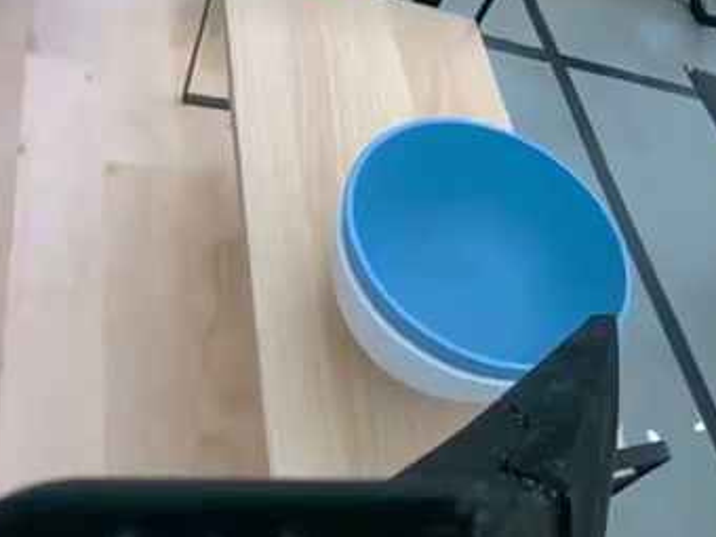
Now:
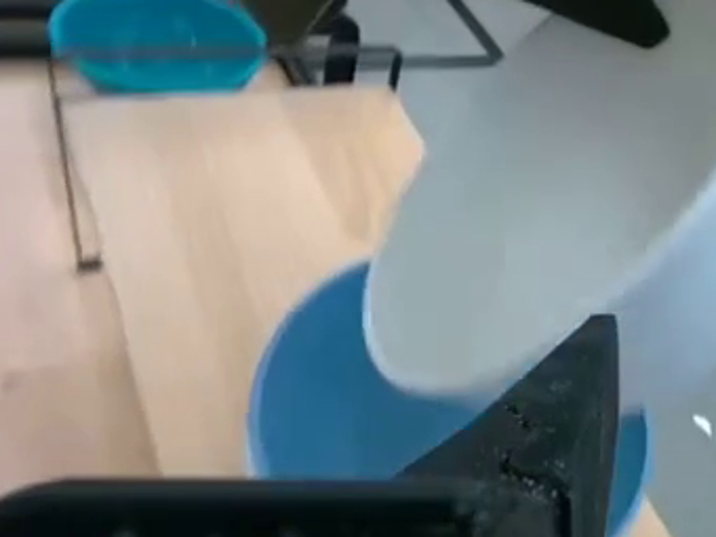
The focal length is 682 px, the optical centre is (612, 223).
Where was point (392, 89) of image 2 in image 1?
[476, 24]
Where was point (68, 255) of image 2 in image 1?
[176, 87]
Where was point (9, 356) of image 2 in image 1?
[114, 149]
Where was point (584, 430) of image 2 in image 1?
on the gripper
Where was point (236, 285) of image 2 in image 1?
[327, 127]
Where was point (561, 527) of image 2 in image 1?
on the gripper
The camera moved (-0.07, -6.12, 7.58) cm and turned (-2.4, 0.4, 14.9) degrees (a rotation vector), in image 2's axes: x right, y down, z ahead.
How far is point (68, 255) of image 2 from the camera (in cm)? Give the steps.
Same point in image 1: (176, 87)
Lens distortion: too large to triangulate
Depth by eye ≈ 47.4 cm
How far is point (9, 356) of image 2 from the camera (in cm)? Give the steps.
Same point in image 1: (114, 149)
Lens distortion: too large to triangulate
Depth by eye ≈ 41.6 cm
